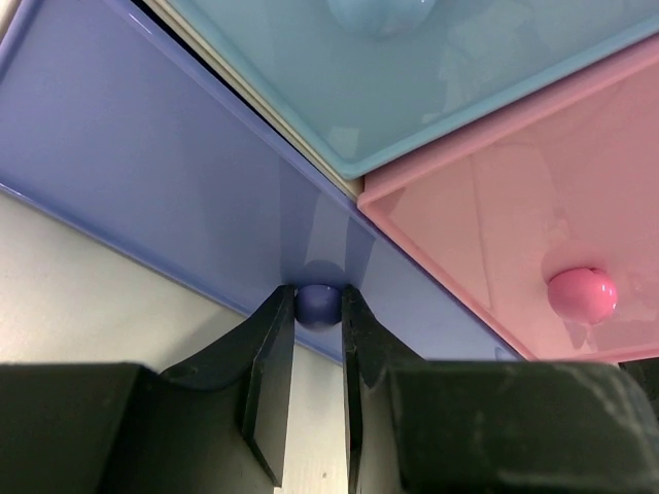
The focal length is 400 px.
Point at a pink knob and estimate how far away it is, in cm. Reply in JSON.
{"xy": [582, 293], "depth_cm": 12.2}
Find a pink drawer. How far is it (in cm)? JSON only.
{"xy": [541, 190], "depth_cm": 10.0}
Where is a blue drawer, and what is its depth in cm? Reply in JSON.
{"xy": [127, 143], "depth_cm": 9.4}
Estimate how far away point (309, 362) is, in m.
0.174
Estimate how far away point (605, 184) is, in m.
0.097
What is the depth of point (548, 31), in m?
0.075
